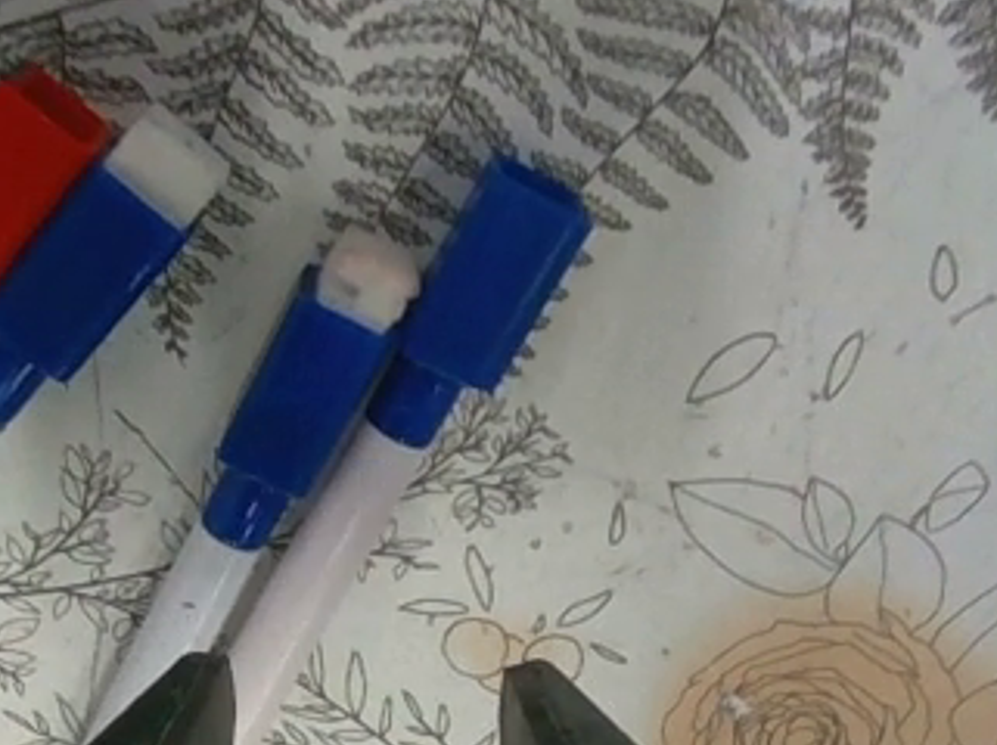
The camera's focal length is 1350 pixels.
the blue cap near 520,231 depth value: 14.4 cm
physical length of the blue cap near 520,231: 3.4 cm
width of the blue cap near 520,231: 1.2 cm
